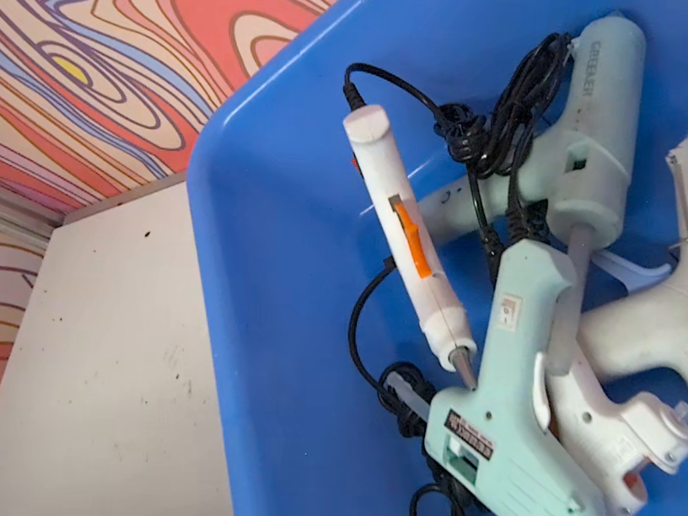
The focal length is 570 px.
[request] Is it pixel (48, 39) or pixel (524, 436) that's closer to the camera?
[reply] Pixel (524, 436) is nearer.
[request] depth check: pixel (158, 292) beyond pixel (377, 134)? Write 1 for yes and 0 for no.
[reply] 1
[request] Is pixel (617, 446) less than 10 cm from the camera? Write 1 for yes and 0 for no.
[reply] 0
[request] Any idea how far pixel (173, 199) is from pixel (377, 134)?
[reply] Approximately 39.2 cm.
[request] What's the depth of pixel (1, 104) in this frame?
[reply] Looks like 63.9 cm.
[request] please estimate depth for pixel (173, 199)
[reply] Its depth is about 64.4 cm.
